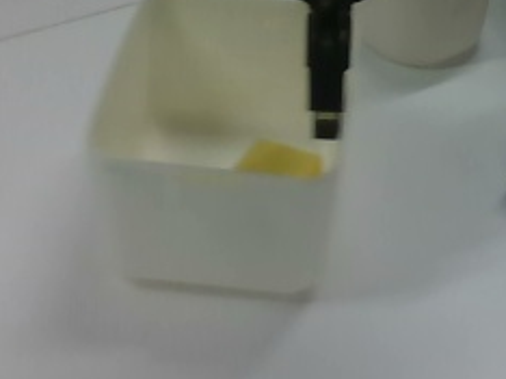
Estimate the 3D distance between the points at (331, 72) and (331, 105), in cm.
2.9
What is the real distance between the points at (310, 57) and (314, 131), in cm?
8.8
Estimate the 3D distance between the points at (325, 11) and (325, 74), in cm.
4.6
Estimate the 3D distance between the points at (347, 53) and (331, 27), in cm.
2.9
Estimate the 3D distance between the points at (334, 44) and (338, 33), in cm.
2.5
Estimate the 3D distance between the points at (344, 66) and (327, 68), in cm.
3.5
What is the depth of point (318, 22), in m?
0.968
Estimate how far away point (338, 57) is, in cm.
94.9
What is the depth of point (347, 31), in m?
0.991
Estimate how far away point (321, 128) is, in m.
1.004
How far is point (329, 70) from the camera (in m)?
0.959
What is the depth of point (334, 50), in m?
0.946
